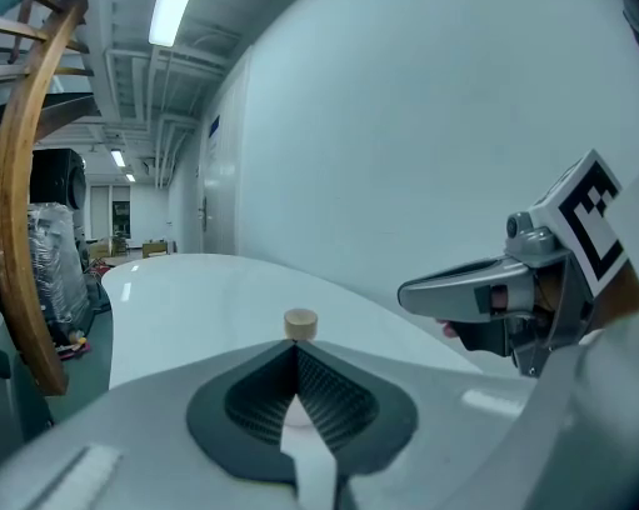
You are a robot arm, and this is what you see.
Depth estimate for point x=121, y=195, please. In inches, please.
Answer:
About 106.7 in.
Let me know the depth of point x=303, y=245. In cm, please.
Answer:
Around 63.7 cm.
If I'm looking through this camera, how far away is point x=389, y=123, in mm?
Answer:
Roughly 391 mm from the viewpoint.
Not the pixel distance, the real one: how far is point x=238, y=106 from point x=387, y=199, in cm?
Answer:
It's about 111.8 cm.
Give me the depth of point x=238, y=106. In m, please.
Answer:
The depth is 0.901 m.
